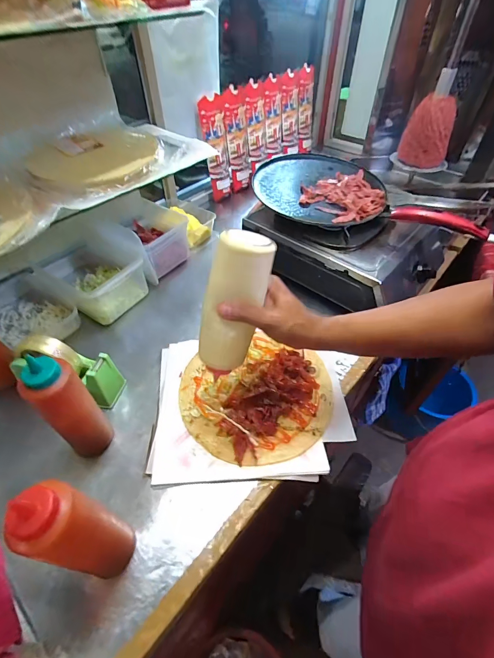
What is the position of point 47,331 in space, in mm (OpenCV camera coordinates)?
(-397, 6, 642)

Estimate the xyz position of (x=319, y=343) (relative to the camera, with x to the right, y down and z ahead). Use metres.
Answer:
(0.098, 0.019, 0.436)

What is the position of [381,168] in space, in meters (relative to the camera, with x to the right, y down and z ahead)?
(0.422, -0.506, 1.014)

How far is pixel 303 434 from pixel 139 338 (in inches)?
15.12

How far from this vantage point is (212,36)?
2.523ft

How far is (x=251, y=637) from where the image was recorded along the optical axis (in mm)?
940

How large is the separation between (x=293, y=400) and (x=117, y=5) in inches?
24.09

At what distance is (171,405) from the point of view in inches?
21.63

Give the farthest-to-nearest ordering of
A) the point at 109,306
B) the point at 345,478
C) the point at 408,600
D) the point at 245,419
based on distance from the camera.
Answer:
the point at 345,478 → the point at 109,306 → the point at 245,419 → the point at 408,600

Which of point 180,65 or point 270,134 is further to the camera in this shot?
point 270,134

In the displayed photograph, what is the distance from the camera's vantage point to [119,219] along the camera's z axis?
86.8 cm

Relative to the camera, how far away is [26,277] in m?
0.743

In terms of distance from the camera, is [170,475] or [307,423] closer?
[170,475]

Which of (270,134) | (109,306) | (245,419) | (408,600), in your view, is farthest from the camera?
(270,134)

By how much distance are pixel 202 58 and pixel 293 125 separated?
0.423 meters

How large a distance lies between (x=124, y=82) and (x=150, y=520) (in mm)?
858

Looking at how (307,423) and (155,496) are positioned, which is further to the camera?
(307,423)

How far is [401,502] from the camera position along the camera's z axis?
0.366m

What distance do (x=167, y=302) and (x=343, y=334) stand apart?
42.7cm

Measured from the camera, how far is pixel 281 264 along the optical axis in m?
0.712

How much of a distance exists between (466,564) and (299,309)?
28.3 cm

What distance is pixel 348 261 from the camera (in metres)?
0.615

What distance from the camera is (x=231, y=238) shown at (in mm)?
384
